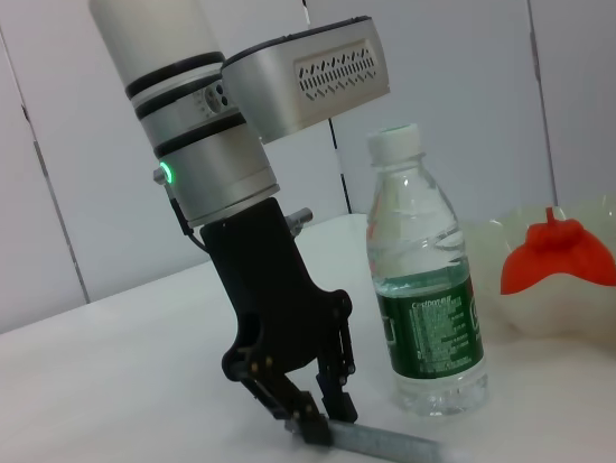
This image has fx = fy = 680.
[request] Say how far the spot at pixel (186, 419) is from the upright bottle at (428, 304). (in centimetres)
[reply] Roughly 21.3 centimetres in a straight line.
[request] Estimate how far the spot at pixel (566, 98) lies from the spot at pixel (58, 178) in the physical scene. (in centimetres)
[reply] Just about 60.4 centimetres.
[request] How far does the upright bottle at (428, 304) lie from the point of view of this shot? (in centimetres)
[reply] I'd say 40.2 centimetres.
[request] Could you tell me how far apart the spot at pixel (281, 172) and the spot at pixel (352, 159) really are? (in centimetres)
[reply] Looks like 10.9 centimetres.
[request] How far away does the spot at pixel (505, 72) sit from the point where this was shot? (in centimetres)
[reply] Maybe 71.5 centimetres.
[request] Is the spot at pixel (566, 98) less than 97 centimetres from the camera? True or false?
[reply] True.
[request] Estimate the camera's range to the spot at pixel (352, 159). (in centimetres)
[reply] I'd say 102.6 centimetres.
